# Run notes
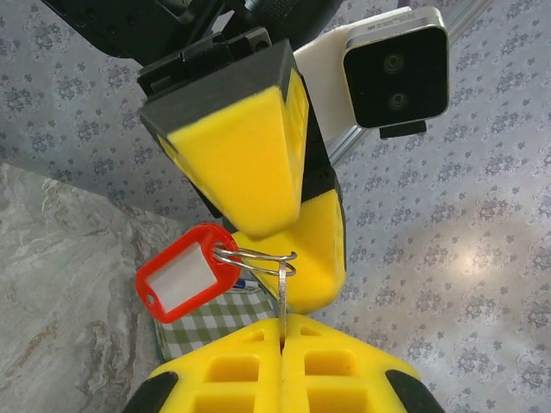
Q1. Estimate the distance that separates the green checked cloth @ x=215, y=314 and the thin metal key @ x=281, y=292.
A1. 23.9in

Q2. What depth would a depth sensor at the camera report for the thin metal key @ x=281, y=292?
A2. 3.4in

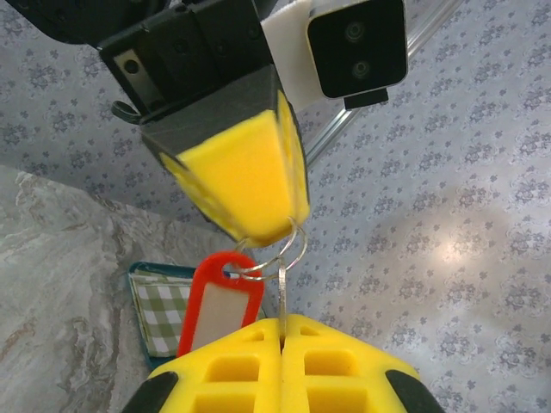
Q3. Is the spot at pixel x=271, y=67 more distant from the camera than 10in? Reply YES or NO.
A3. NO

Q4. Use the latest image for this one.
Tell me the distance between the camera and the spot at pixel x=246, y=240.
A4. 4.4in

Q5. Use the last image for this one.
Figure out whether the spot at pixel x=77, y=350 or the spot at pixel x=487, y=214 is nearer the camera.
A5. the spot at pixel x=77, y=350

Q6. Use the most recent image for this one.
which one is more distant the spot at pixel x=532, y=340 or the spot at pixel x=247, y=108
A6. the spot at pixel x=532, y=340

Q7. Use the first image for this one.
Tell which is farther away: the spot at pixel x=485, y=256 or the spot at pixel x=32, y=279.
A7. the spot at pixel x=485, y=256

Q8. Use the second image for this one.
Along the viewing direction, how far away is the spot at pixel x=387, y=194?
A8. 29.1in

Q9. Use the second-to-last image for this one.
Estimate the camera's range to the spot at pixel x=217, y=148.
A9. 3.6in

